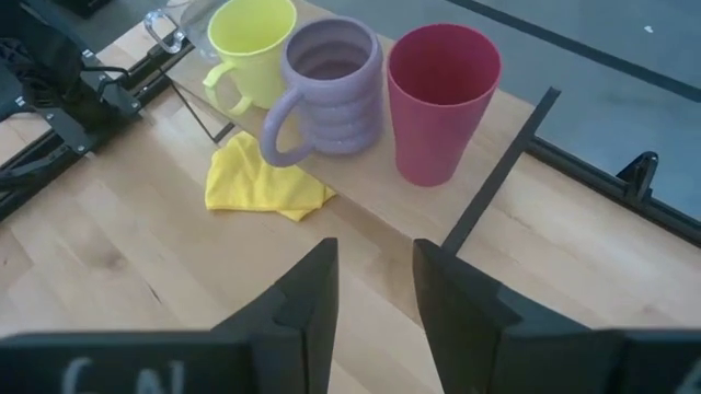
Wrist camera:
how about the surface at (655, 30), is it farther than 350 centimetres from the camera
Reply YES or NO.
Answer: NO
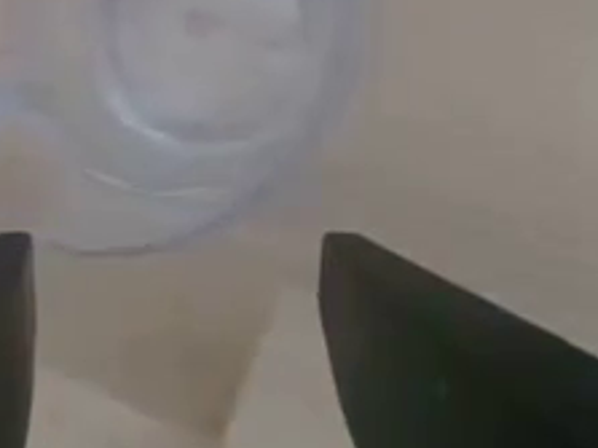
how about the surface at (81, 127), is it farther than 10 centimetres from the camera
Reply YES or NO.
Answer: YES
